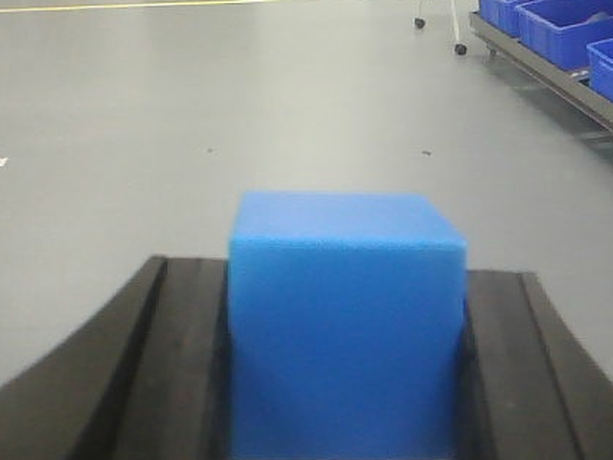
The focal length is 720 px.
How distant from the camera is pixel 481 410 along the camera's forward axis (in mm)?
90

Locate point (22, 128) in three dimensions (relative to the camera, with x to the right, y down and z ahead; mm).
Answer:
(-994, -358, 2566)

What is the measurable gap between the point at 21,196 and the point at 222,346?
223.1 centimetres

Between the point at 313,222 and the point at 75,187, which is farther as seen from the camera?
the point at 75,187

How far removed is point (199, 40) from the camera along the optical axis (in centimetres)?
333.4

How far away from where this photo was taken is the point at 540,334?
3.98 inches

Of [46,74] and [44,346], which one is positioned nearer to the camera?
[44,346]

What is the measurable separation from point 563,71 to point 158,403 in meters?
2.461

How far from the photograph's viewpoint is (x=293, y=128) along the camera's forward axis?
2504 millimetres

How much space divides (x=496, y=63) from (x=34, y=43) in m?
2.096

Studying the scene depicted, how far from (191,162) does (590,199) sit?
1.209 m

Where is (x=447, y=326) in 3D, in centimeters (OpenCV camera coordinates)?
(2.0, 1.3, 10.3)

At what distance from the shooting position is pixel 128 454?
8.5 cm

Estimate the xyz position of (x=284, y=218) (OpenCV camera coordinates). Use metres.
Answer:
(-0.003, -0.002, 0.105)

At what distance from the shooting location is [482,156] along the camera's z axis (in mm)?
2294

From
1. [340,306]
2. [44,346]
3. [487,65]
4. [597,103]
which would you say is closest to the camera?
[340,306]

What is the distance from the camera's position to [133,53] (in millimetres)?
3195

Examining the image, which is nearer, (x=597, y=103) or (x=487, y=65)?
(x=597, y=103)

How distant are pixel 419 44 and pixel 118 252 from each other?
1854 millimetres

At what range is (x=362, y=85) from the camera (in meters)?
2.815

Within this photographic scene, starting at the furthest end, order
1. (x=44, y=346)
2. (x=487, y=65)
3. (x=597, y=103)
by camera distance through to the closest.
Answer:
(x=487, y=65), (x=597, y=103), (x=44, y=346)

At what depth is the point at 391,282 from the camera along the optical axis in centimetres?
9.9

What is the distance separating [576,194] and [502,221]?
0.904ft
